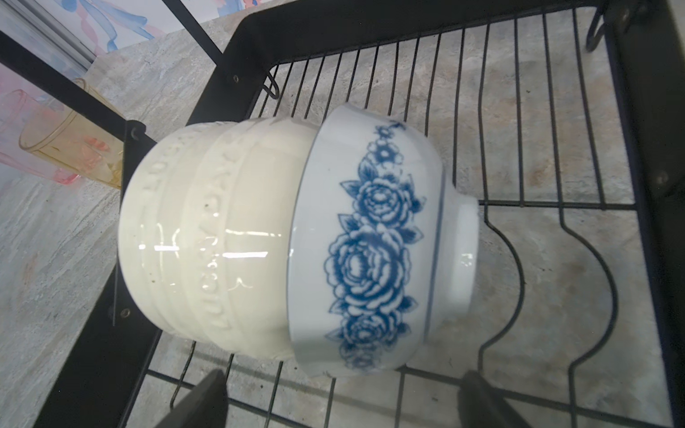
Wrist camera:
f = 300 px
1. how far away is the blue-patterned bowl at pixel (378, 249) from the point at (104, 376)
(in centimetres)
19.9 centimeters.
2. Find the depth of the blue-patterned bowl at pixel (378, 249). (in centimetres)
9.1 centimeters.
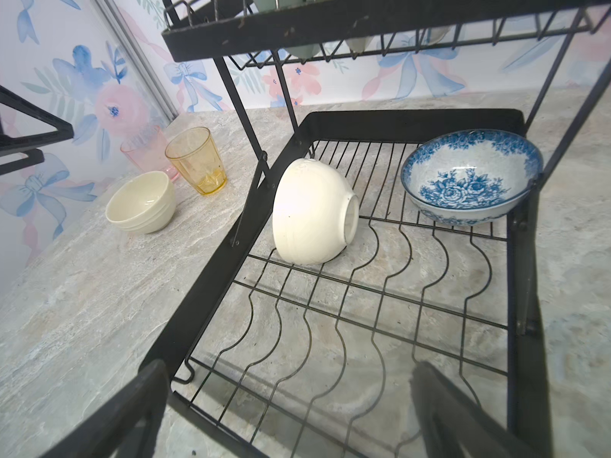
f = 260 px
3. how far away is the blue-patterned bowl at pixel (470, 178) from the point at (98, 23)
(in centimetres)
85.6 centimeters.
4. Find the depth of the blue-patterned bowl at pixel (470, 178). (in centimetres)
30.5 centimeters.
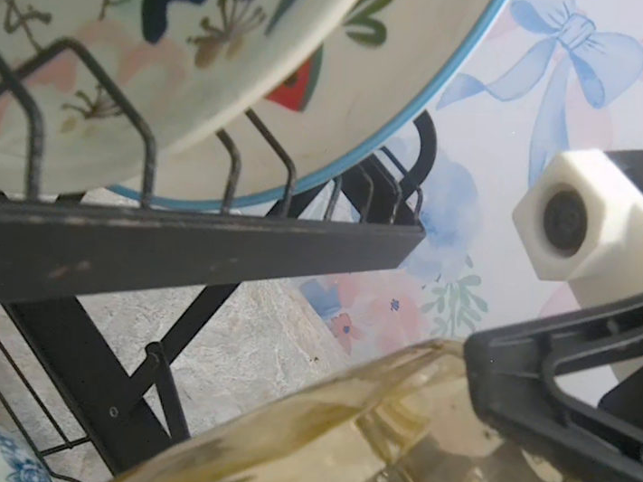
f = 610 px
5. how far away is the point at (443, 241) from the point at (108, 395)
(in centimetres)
41.0 centimeters.
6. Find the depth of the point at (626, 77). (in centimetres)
56.4 centimeters.
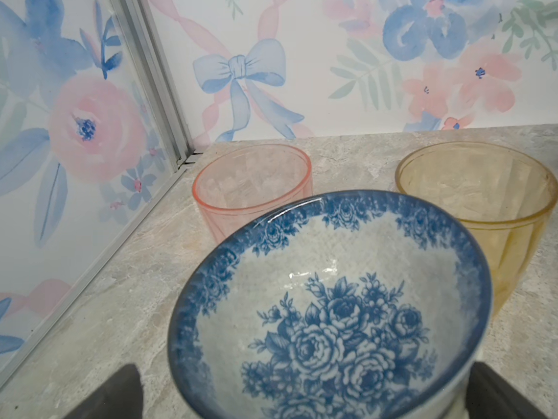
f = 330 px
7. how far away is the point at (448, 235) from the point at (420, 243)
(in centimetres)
1.3 centimeters.
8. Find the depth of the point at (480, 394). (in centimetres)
8.5 centimeters.
